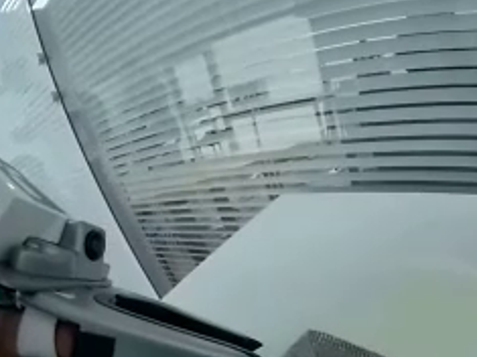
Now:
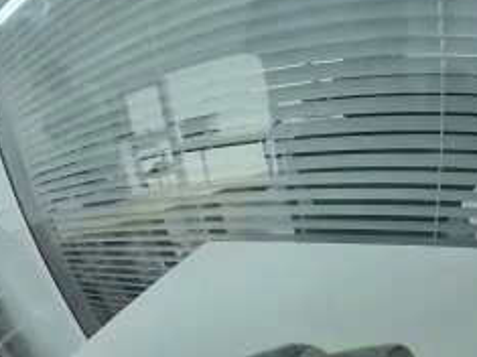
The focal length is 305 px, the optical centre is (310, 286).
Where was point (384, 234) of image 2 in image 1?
[449, 187]
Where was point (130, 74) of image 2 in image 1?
[185, 42]
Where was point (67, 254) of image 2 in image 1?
[139, 215]
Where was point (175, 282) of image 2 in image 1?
[250, 236]
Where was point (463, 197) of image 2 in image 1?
out of view
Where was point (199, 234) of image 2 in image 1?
[264, 192]
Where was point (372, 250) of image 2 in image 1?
[438, 202]
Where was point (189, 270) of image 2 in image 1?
[262, 225]
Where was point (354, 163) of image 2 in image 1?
[419, 117]
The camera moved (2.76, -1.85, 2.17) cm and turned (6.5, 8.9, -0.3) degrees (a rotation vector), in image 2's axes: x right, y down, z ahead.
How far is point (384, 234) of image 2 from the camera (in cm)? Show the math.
In image 1: (449, 187)
Lens distortion: too large to triangulate
Estimated depth ≈ 42.6 cm
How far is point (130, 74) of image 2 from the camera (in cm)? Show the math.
In image 1: (185, 42)
Lens distortion: too large to triangulate
Estimated depth ≈ 38.1 cm
